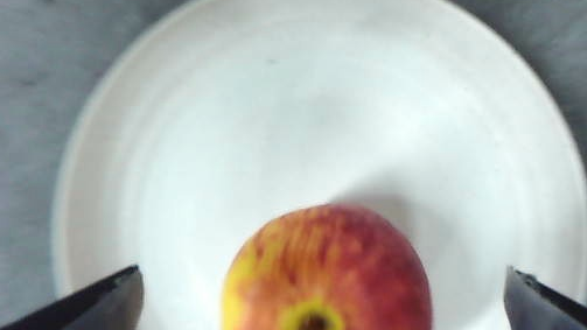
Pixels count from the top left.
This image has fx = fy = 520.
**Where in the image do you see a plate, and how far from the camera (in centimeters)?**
(x=302, y=76), 21.7 centimeters

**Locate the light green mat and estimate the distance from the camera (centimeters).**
I can't find the light green mat in this picture.

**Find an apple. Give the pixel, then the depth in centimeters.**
(x=328, y=309), 15.8 centimeters

